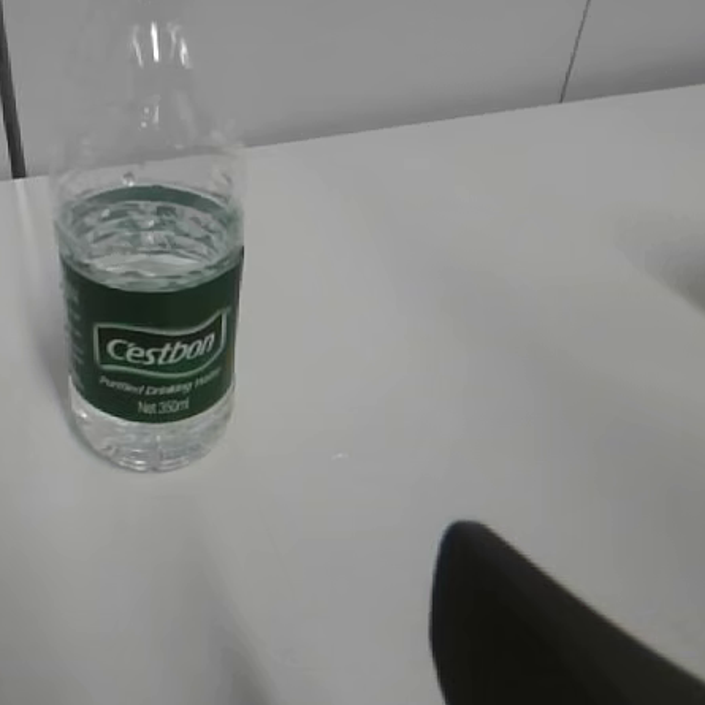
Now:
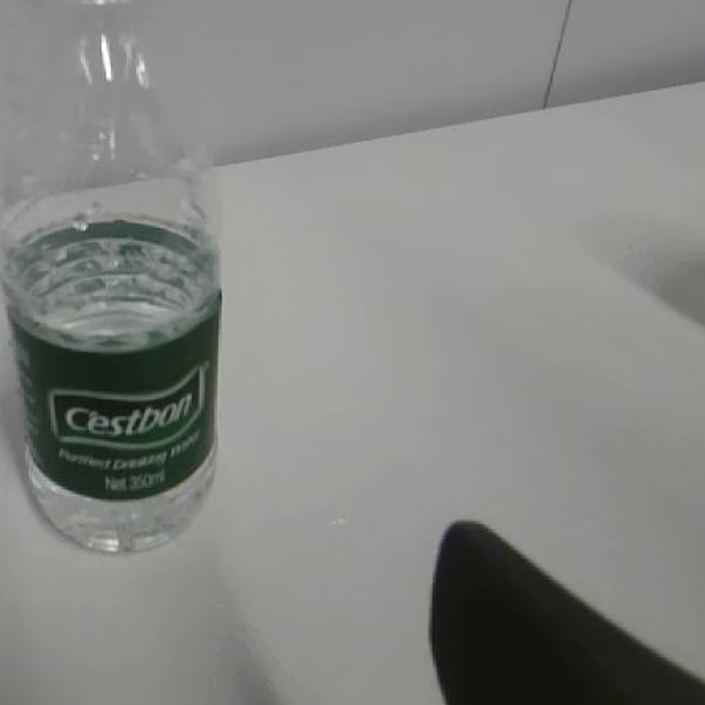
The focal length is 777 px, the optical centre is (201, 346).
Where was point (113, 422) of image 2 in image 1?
[147, 352]
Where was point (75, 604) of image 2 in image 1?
[108, 511]
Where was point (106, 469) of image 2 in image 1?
[140, 394]
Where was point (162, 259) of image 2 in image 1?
[193, 218]
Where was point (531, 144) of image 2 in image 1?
[542, 136]
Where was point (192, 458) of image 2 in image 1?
[213, 390]
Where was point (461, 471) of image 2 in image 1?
[449, 420]
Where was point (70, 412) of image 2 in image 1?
[111, 343]
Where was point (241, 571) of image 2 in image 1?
[250, 492]
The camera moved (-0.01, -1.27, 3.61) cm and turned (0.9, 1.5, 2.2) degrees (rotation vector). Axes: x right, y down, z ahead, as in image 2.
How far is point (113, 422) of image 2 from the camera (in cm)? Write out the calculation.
In image 1: (147, 352)
Lens distortion: small
With the camera's turn undone = (147, 352) rotated by (-0.9, -1.5, -2.2) degrees = (127, 367)
Parallax in y = 367 - 422 = -55 px
Pixels from centre = 367 - 346 = 21 px
Depth = (focal length · move down - pixels from centre · move ahead) / parallax = (777 · (-1.27) - 21 · 3.61) / (-55) = (-986.79 - 75.81) / (-55) = -1062.6 / (-55) = 19.3 cm
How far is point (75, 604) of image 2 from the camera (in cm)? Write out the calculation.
In image 1: (108, 511)
Lens distortion: small
With the camera's turn undone = (108, 511) rotated by (-0.9, -1.5, -2.2) degrees = (94, 528)
Parallax in y = 528 - 604 = -76 px
Pixels from centre = 528 - 346 = 182 px
Depth = (focal length · move down - pixels from centre · move ahead) / parallax = (777 · (-1.27) - 182 · 3.61) / (-76) = (-986.79 - 657.02) / (-76) = -1643.81 / (-76) = 21.6 cm
